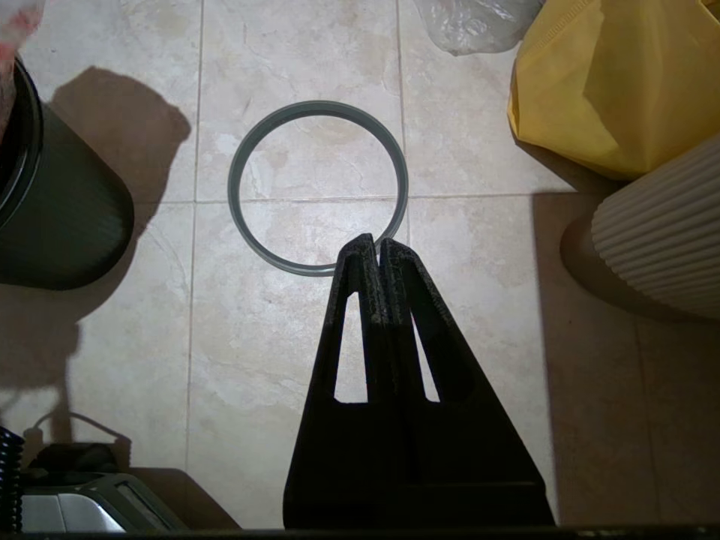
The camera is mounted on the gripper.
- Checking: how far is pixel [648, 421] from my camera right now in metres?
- It's roughly 0.651 m from the lens.
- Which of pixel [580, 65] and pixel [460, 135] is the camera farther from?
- Pixel [460, 135] is the farther one.
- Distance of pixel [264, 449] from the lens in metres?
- It's about 0.633 m away.
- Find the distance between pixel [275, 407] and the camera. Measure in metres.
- Close to 0.643 m.
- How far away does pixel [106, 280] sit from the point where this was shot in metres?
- 0.665 m or so.
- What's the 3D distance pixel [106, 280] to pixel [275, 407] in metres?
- About 0.301 m, straight-line.
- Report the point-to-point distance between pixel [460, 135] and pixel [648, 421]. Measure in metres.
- Roughly 0.469 m in a straight line.
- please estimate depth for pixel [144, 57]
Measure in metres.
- About 0.713 m.
